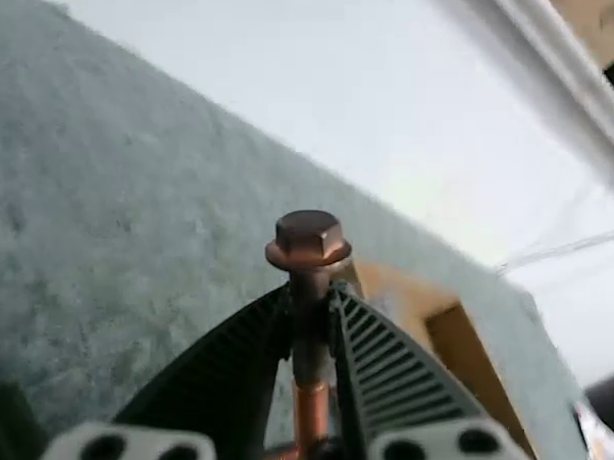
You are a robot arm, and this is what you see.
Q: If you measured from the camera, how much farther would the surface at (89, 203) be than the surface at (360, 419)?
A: 7.1 in
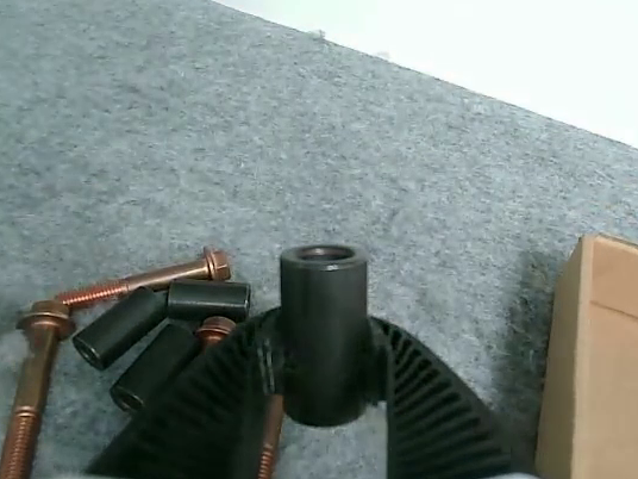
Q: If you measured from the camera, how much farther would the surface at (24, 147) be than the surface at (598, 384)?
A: 2.8 in
